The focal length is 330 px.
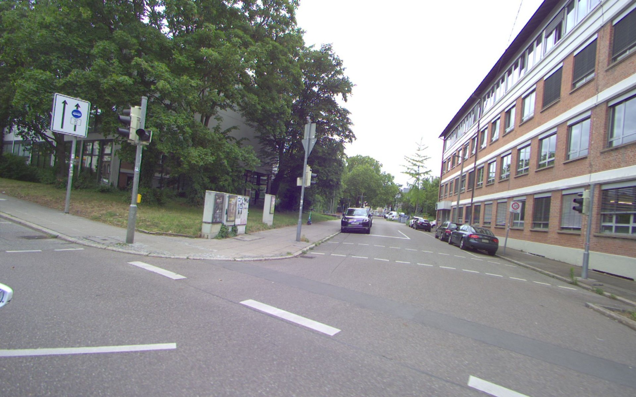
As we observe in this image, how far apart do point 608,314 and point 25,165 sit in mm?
35266

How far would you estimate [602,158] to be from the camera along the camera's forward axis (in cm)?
1488

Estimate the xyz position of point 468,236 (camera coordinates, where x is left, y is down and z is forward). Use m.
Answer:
(-8.12, 1.52, 17.81)

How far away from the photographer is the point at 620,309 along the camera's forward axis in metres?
7.07

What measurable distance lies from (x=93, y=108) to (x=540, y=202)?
79.5ft

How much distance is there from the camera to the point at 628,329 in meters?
5.85

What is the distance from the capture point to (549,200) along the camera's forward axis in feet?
63.2

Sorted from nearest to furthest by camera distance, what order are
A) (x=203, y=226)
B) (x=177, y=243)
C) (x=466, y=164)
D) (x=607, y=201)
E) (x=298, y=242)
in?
(x=177, y=243) < (x=203, y=226) < (x=298, y=242) < (x=607, y=201) < (x=466, y=164)

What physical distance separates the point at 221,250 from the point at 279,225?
10.6 meters

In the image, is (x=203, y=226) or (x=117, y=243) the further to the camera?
(x=203, y=226)

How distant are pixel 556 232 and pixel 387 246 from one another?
10417 millimetres

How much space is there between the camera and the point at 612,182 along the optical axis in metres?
14.0

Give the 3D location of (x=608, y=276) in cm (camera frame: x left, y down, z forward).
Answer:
(-1145, 265, 1297)

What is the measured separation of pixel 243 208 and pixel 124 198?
9.84 m

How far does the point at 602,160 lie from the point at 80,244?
1993 centimetres

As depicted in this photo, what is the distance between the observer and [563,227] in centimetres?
1766

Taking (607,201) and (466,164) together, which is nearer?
(607,201)

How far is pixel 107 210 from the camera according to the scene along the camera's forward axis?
12.6 meters

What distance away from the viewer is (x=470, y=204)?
34950mm

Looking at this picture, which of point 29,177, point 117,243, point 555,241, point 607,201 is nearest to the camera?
point 117,243

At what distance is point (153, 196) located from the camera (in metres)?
16.4

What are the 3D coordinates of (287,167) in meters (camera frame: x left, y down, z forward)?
(3.05, -3.71, 31.24)

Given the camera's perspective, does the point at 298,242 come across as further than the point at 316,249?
Yes
